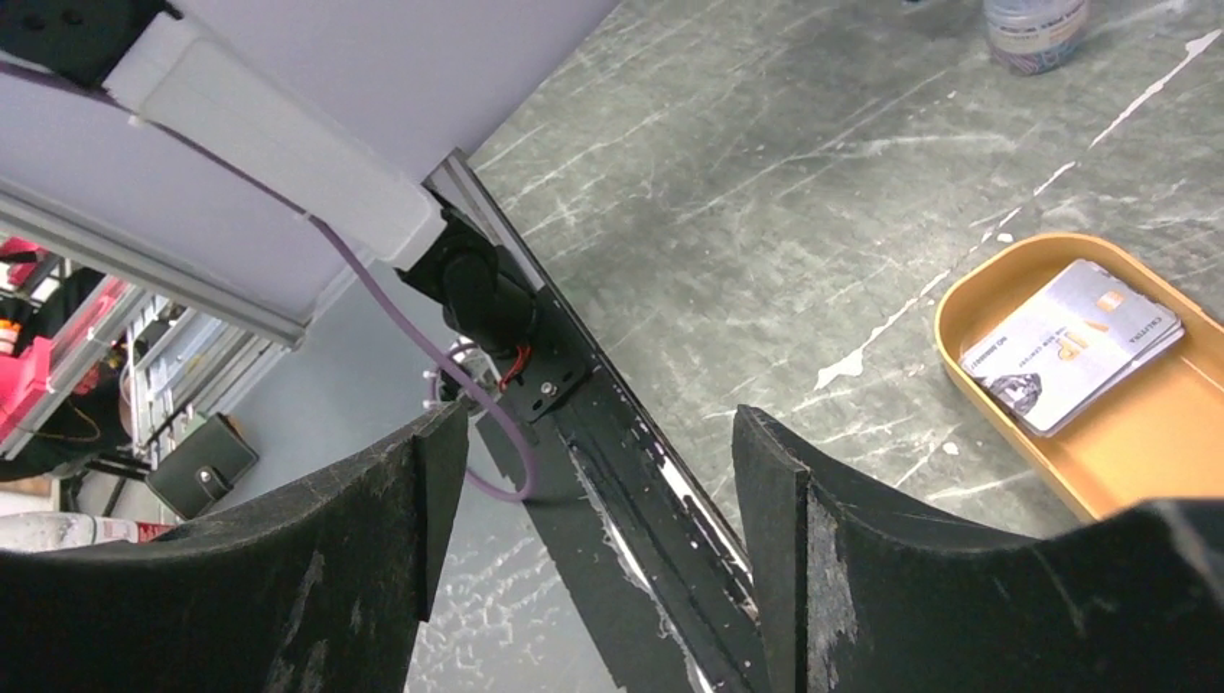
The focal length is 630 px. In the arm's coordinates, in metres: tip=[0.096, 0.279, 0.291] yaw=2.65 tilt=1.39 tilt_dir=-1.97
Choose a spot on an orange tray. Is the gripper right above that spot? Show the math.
Orange tray: at (1136, 451)
Going straight down, the gripper lands at: (849, 575)
Gap right in the image ~ 0.153 m
Gap up in the image ~ 0.049 m
Image right, in the arm's axes = (cos(yaw), sin(yaw)) = (cos(2.65), sin(2.65)) = (-0.882, 0.472)
Image up, in the arm's axes = (-sin(yaw), cos(yaw)) = (-0.472, -0.882)
Move = gap right * image right + gap up * image up = 0.153 * (-0.882, 0.472) + 0.049 * (-0.472, -0.882) = (-0.158, 0.029) m
Target = tip + move = (0.096, 0.279) + (-0.158, 0.029) = (-0.062, 0.308) m
Length of the move = sqrt((-0.158)**2 + 0.029**2) = 0.161 m
Lined up (within 0.02 m)? 0.161 >= 0.02, so no
